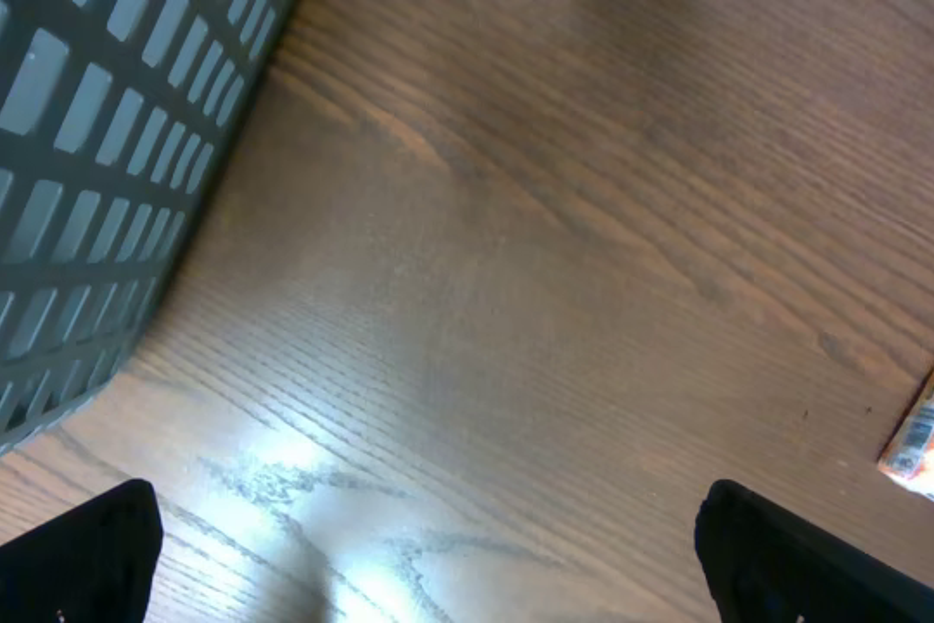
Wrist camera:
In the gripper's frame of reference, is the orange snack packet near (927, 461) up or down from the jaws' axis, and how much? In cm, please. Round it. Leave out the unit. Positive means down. 14
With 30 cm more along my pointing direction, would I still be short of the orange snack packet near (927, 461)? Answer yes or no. no
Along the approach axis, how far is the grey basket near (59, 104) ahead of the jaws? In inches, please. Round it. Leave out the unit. 4
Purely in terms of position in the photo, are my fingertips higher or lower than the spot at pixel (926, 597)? higher
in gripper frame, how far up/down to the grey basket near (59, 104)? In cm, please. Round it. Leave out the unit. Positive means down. -6
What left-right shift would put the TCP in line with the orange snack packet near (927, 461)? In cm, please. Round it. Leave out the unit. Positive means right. 28
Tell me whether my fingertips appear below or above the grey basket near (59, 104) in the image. below
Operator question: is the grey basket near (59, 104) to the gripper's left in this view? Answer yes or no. yes
